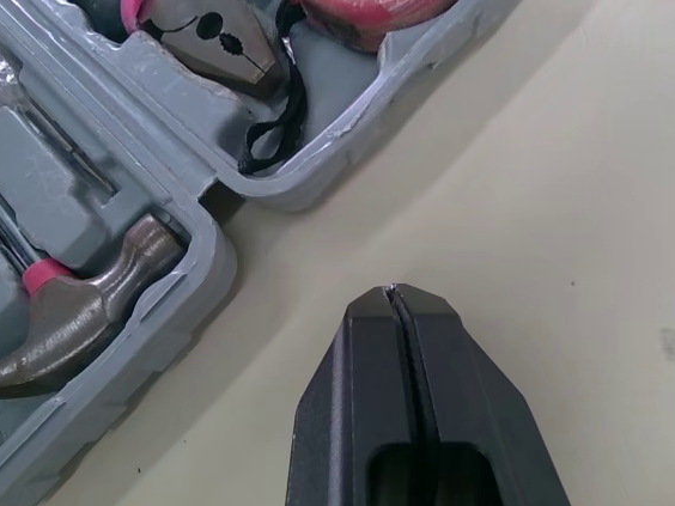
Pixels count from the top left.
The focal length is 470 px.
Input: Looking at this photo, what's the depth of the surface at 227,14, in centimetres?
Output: About 14.4 centimetres
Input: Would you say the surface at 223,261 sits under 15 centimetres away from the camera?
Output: Yep
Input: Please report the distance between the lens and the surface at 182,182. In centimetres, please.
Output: About 12.6 centimetres
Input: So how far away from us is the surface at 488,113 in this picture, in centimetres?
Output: About 13.3 centimetres
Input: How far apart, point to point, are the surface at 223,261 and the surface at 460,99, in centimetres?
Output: About 8.2 centimetres
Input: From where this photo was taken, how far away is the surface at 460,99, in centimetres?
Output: About 13.7 centimetres
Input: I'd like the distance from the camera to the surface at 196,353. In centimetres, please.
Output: About 13.1 centimetres
